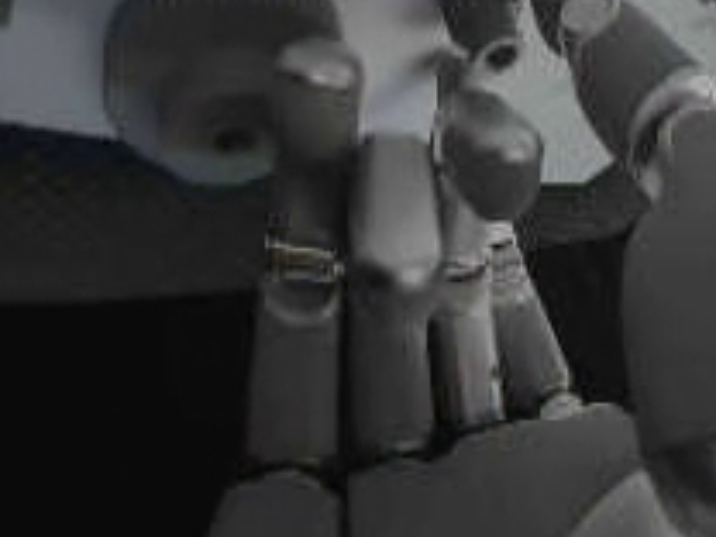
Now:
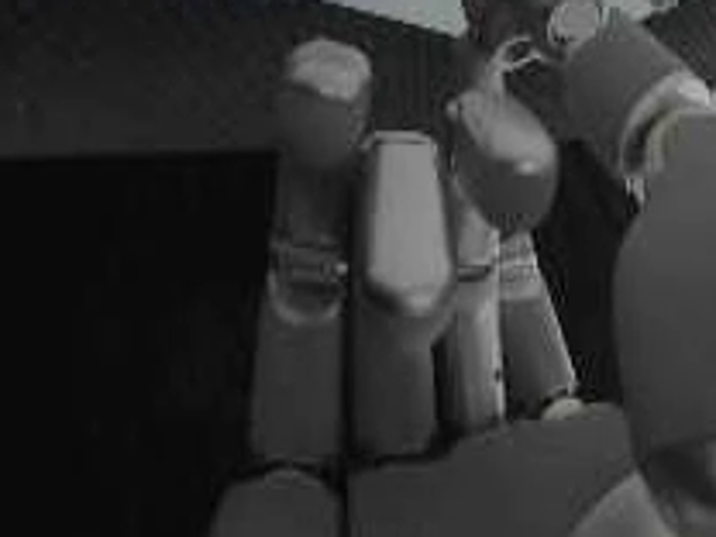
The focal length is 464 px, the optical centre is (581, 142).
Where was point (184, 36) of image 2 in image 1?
[263, 200]
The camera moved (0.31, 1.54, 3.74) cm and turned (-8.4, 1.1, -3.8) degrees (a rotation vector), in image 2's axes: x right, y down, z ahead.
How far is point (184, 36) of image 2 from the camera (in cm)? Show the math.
Match in image 1: (263, 200)
Lens distortion: too large to triangulate
Estimated depth ≈ 12.0 cm
